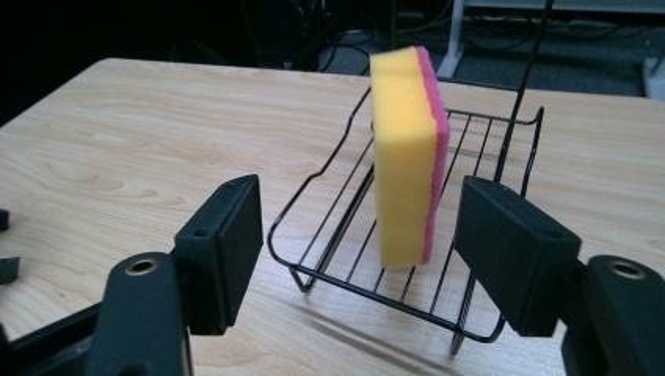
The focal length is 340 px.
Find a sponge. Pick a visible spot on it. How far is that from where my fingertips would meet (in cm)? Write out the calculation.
Where the fingertips would meet: at (358, 207), depth ≈ 11.2 cm
Sponge: at (411, 126), depth ≈ 13.8 cm
Forward = object depth − fingertip depth = 13.8 − 11.2 = 2.6 cm
Right of the fingertips ≈ 2.4 cm
Down from the fingertips ≈ -3.2 cm
Distance = √(forward² + right² + down²) = √(2.6² + 2.4² + (-3.2)²) = 4.8 cm
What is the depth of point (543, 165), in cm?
29.2
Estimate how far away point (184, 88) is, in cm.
48.3
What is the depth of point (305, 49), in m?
1.64
